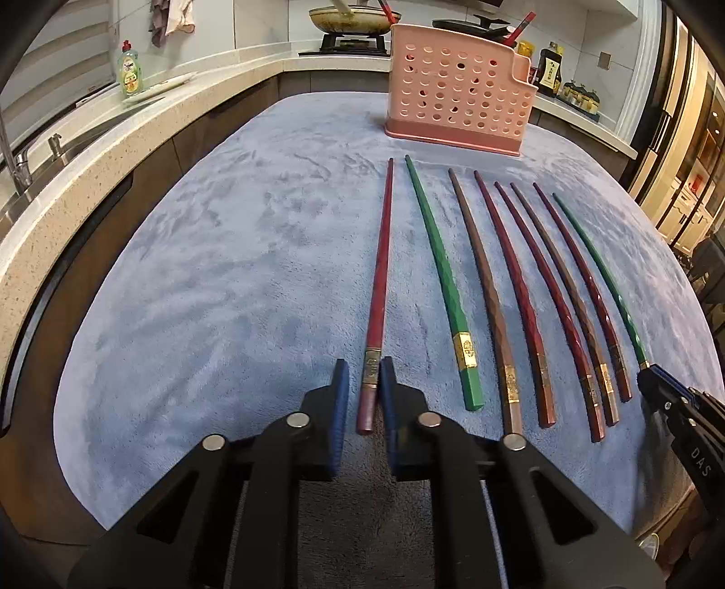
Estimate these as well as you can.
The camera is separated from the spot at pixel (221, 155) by 26.2 cm.
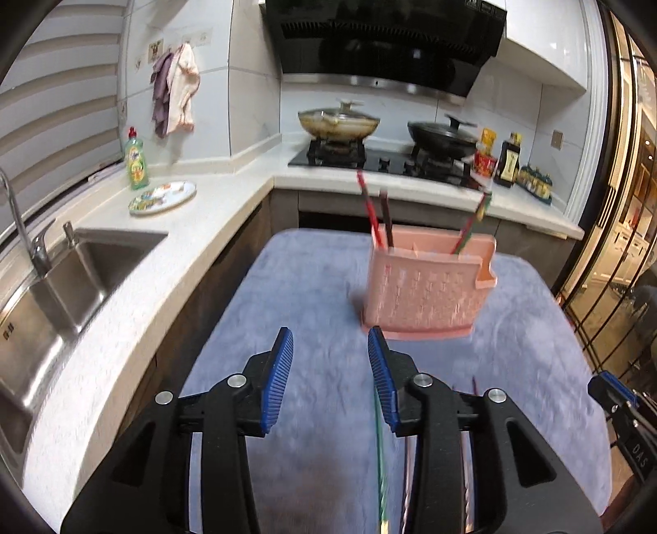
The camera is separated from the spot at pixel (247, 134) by 79.2 cm.
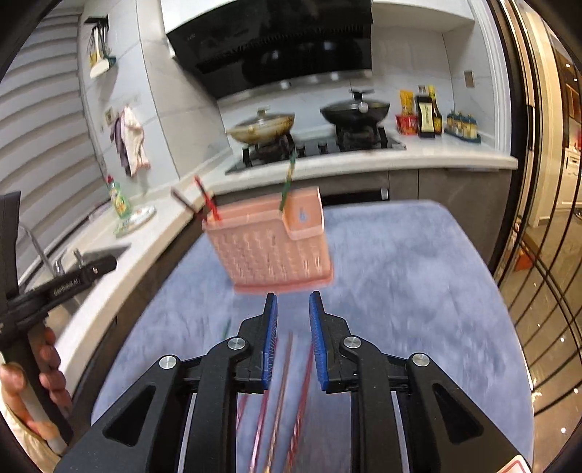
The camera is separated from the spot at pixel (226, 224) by 31.6 cm.
